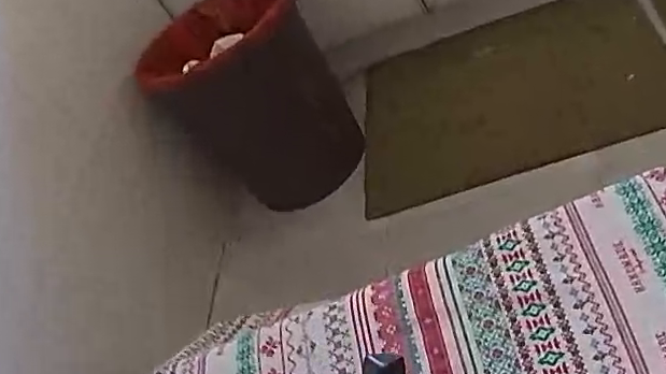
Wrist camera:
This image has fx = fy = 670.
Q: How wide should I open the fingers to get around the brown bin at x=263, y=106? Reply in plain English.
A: For the brown bin at x=263, y=106, the width is 219 millimeters.
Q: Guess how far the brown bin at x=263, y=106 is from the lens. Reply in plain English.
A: The brown bin at x=263, y=106 sits 880 millimeters from the camera.
